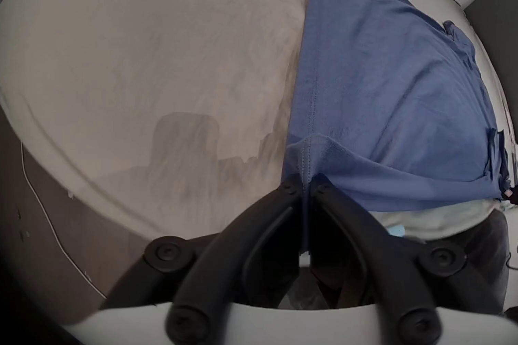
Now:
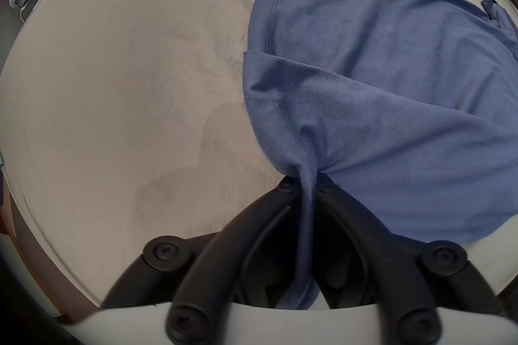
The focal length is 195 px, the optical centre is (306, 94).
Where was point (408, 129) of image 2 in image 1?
[393, 74]
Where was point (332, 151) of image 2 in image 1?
[357, 75]
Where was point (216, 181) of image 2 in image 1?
[299, 77]
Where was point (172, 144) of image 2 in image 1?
[269, 53]
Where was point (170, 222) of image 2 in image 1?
[263, 102]
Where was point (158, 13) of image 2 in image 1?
out of view
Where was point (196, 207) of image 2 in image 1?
[285, 92]
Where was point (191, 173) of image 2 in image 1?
[282, 71]
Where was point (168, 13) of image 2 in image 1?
out of view
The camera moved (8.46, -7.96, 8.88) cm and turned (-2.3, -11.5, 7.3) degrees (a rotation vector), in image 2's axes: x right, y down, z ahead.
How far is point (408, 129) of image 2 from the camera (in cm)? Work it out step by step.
Same point in image 1: (393, 74)
Lens distortion: too large to triangulate
Estimated depth ≈ 12.9 cm
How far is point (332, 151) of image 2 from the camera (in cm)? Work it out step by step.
Same point in image 1: (357, 75)
Lens distortion: small
Corrected for the turn = (357, 75) rotated by (2.3, 11.5, -7.3) degrees = (398, 56)
Shift in y = 56 - 151 = -95 px
Pixels from centre = 56 - 94 = -38 px
Depth = (focal length * move down - pixels from centre * move ahead) / shift = (195 * (-7.96) - (-38) * 8.88) / (-95) = (-1552.2 - (-337.44)) / (-95) = -1214.76 / (-95) = 12.8 cm
